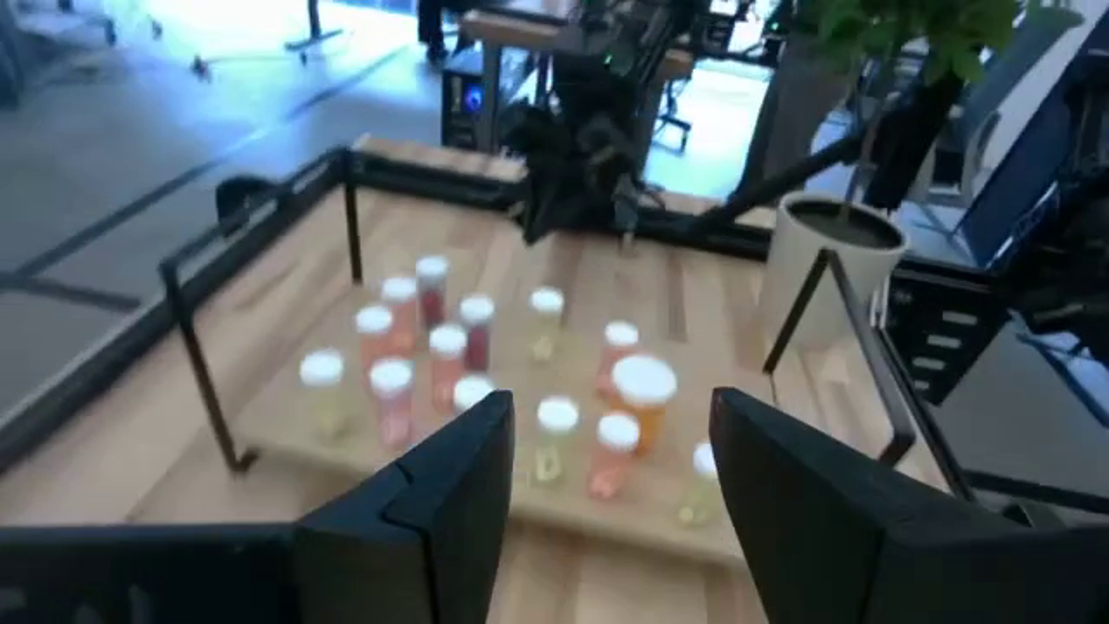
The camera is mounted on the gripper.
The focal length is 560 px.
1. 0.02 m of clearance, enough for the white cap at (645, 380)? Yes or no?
No.
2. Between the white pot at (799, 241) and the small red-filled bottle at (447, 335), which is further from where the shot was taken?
The white pot.
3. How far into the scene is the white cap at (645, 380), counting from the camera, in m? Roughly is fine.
0.38 m.
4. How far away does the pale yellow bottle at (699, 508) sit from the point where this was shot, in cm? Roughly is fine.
38 cm.
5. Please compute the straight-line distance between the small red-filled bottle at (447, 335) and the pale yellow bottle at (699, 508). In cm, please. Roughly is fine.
21 cm.
